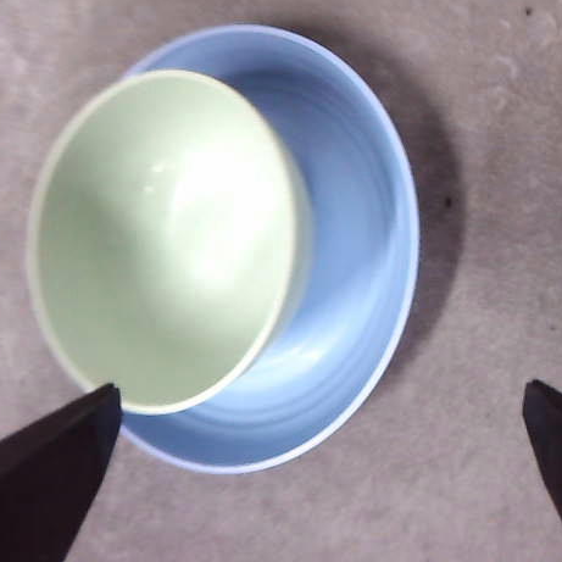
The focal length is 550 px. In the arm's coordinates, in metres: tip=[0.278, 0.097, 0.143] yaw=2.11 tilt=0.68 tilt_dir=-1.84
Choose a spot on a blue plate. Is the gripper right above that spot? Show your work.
Blue plate: at (318, 372)
Spot straight below the gripper: (460, 367)
Offset right in the picture ≈ -0.063 m
Offset up in the picture ≈ -0.006 m
Picture right, in the arm's axes = (cos(yaw), sin(yaw)) = (cos(2.11), sin(2.11)) = (-0.513, 0.858)
Picture up, in the arm's axes = (-sin(yaw), cos(yaw)) = (-0.858, -0.513)
Move = offset right × picture right + offset up × picture up = -0.063 × (-0.513, 0.858) + (-0.006) × (-0.858, -0.513) = (0.037, -0.051) m
New position = tip + move = (0.278, 0.097) + (0.037, -0.051) = (0.315, 0.046) m
Distance to move = √(0.037² + (-0.051)²) = 0.063 m
Lined up (within 0.02 m)? 0.063 ≥ 0.02, so no
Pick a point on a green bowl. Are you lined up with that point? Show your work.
Green bowl: at (170, 241)
Spot straight below the gripper: (460, 367)
Offset right in the picture ≈ -0.147 m
Offset up in the picture ≈ 0.059 m
Picture right, in the arm's axes = (cos(yaw), sin(yaw)) = (cos(2.11), sin(2.11)) = (-0.513, 0.858)
Picture up, in the arm's axes = (-sin(yaw), cos(yaw)) = (-0.858, -0.513)
Move = offset right × picture right + offset up × picture up = -0.147 × (-0.513, 0.858) + 0.059 × (-0.858, -0.513) = (0.025, -0.156) m
New position = tip + move = (0.278, 0.097) + (0.025, -0.156) = (0.303, -0.059) m
Distance to move = √(0.025² + (-0.156)²) = 0.158 m
Lined up (within 0.02 m)? 0.158 ≥ 0.02, so no
